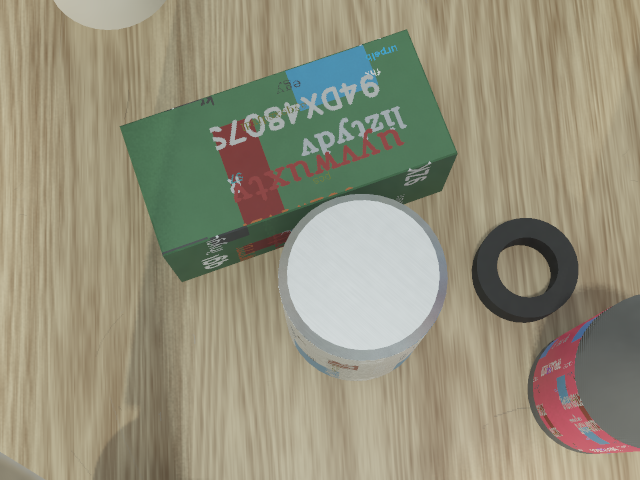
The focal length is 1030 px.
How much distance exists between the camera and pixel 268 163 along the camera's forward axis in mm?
497

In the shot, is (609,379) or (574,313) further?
(574,313)

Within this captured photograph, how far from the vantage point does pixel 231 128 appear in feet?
1.644

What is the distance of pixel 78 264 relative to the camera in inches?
21.95

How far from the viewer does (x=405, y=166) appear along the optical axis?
0.497 metres

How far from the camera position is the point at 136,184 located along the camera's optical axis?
0.567 meters

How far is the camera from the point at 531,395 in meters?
0.532

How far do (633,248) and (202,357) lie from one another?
240 mm

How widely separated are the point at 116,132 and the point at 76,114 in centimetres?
2.5

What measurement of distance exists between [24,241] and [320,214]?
196 mm

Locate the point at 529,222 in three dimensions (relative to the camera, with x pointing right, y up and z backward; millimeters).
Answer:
(111, 9, -543)

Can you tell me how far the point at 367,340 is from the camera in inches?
17.24

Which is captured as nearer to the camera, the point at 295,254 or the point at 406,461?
the point at 295,254

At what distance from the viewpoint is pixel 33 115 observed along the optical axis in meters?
0.576

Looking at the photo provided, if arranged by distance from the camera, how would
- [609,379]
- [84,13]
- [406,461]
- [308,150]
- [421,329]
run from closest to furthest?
[609,379]
[421,329]
[308,150]
[406,461]
[84,13]

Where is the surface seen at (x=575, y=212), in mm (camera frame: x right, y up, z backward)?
(140, 15, -564)
